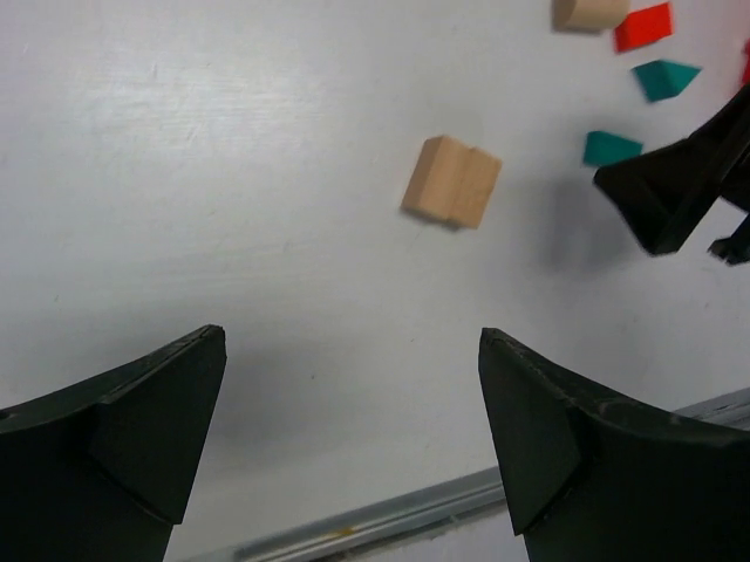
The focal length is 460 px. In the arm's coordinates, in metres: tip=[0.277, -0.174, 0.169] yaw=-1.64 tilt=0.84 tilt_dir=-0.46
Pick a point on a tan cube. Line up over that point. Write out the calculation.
Tan cube: at (451, 183)
Where the gripper would land: (262, 282)
Error right in the picture ≈ 0.119 m
Error up in the picture ≈ 0.064 m
Picture right, in the arm's axes = (cos(yaw), sin(yaw)) = (cos(-1.64), sin(-1.64)) = (-0.069, -0.998)
Picture up, in the arm's axes = (-sin(yaw), cos(yaw)) = (0.998, -0.069)
Move = error right × picture right + error up × picture up = 0.119 × (-0.069, -0.998) + 0.064 × (0.998, -0.069) = (0.056, -0.123) m
Target = tip + move = (0.277, -0.174) + (0.056, -0.123) = (0.333, -0.297) m
Distance to move = √(0.056² + (-0.123)²) = 0.135 m
Lined up before the move (within 0.02 m)? 0.135 ≥ 0.02, so no
